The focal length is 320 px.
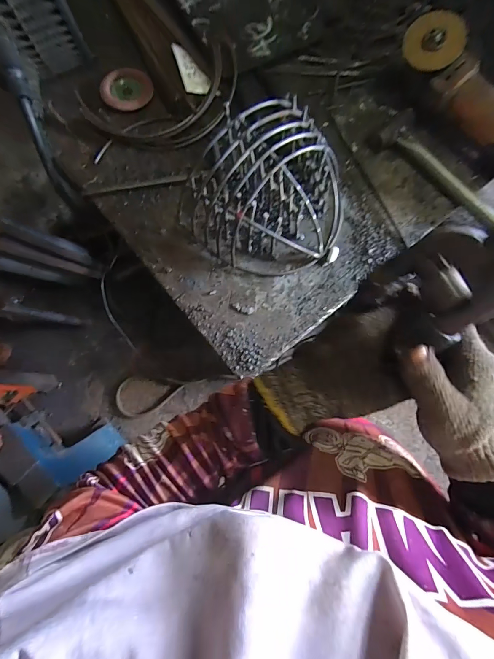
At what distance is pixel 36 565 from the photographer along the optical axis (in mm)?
189

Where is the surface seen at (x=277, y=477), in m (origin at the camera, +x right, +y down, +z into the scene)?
(0.026, 0.128, 0.280)

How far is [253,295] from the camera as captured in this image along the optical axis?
1.515ft

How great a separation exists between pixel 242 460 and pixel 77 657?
166 mm

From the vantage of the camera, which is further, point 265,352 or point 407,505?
point 265,352

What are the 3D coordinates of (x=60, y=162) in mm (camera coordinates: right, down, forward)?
(-303, -272, 526)

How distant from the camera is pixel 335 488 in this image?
0.894 feet

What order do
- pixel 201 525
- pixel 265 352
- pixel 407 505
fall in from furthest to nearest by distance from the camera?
pixel 265 352 → pixel 407 505 → pixel 201 525

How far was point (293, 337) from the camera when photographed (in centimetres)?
44.6

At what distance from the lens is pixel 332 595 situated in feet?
0.521

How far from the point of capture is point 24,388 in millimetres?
987

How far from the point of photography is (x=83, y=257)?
4.152 feet

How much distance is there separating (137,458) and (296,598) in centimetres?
17.1

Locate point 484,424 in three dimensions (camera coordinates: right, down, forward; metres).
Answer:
(0.176, 0.070, 0.239)

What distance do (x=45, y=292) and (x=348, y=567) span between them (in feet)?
5.351

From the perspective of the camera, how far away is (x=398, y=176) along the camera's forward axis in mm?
508

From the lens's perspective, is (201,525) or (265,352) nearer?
(201,525)

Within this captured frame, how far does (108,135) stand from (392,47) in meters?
0.486

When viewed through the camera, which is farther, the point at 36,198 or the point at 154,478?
the point at 36,198

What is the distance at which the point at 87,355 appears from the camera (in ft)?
4.442

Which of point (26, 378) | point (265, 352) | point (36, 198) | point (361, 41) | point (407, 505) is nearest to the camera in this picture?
point (407, 505)

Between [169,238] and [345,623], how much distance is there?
462mm
